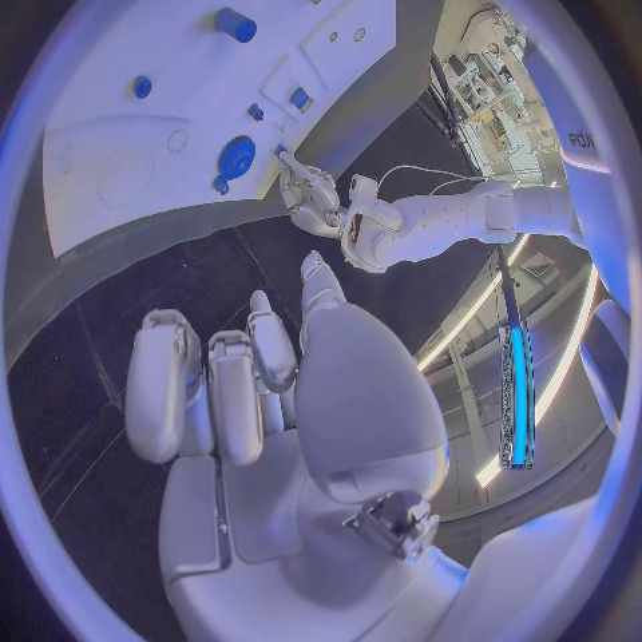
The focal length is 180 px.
Tell me if point (x=213, y=329) is nearer to the camera than 32 centimetres.
=> no
what is distance of point (x=245, y=154) to the camera
[cm] Leave out the unit.
=> 20.5
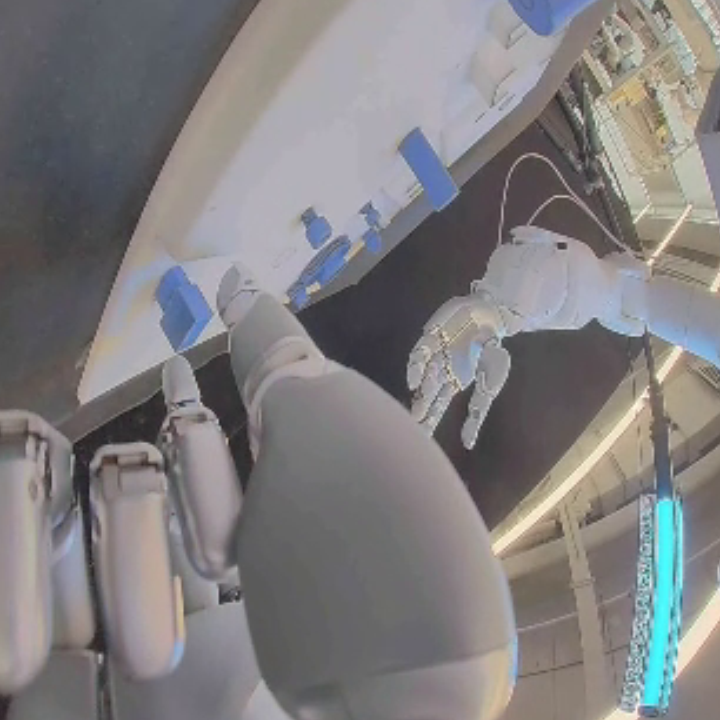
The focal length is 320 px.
Tell me if point (x=137, y=184) is nearer to the camera than 20 centimetres.
=> yes
what is distance of point (x=168, y=165) to the camera
[cm] Leave out the unit.
=> 7.6
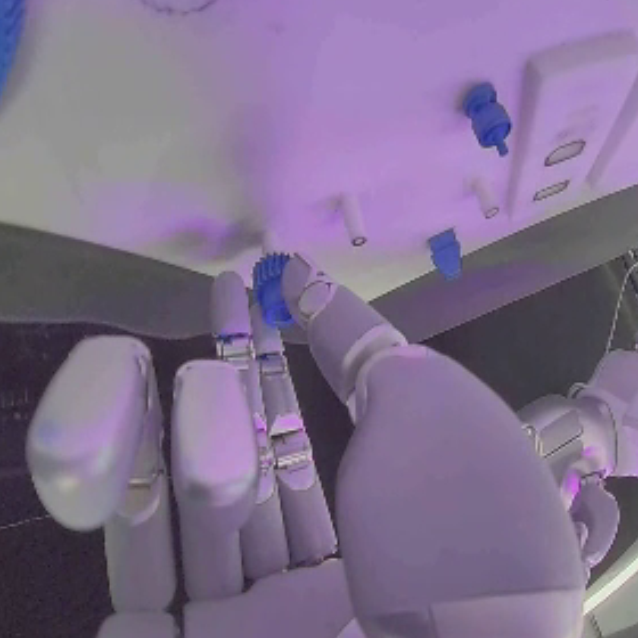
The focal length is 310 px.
Tell me if point (x=190, y=103) is nearer to the camera than 4 centimetres.
=> no
what is distance of point (x=340, y=224) to the camera
[cm] Leave out the unit.
=> 16.4
